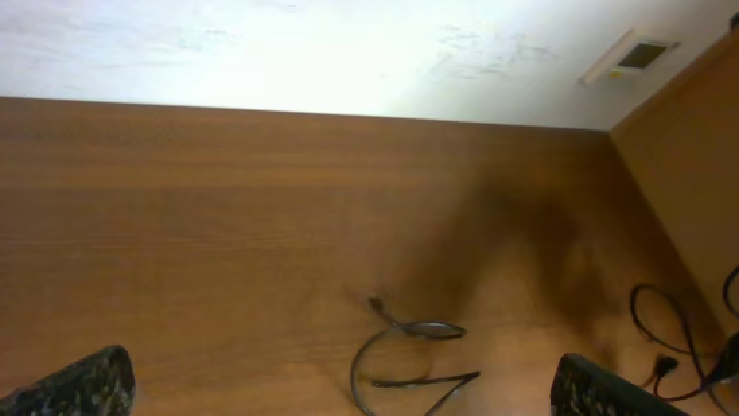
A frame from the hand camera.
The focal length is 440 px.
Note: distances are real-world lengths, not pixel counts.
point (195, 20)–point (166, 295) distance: 14 in
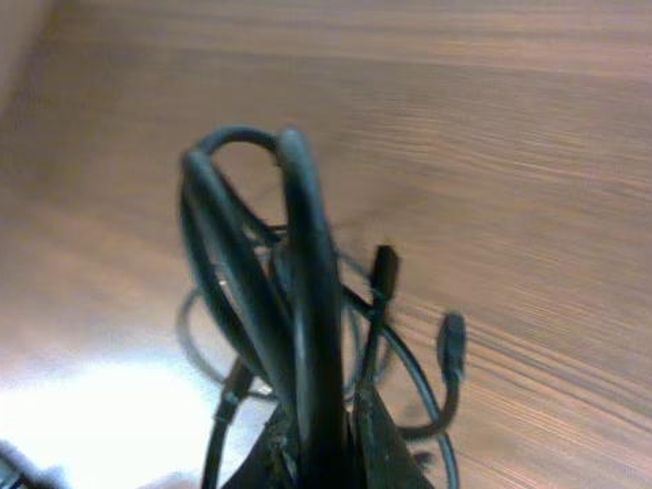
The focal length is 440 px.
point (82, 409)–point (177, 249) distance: 9 in
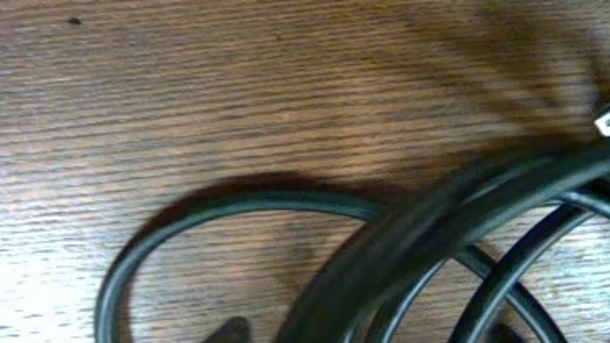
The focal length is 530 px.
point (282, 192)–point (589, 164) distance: 3 in
